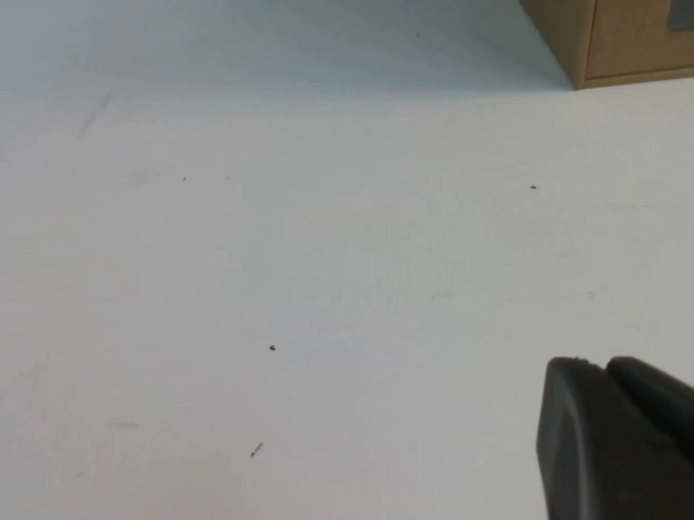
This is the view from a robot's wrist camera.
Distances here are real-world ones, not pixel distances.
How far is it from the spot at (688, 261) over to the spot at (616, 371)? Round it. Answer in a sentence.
I get 20 centimetres.
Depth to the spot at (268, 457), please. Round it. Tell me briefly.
Around 24 centimetres.
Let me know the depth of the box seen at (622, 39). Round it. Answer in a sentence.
Its depth is about 35 centimetres.
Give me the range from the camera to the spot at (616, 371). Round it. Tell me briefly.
11 centimetres.
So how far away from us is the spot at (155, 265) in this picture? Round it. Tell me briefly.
Roughly 31 centimetres from the viewpoint.
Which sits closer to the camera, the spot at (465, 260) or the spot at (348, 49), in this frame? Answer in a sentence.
That's the spot at (465, 260).
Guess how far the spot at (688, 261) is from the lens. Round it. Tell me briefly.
Looks like 28 centimetres.
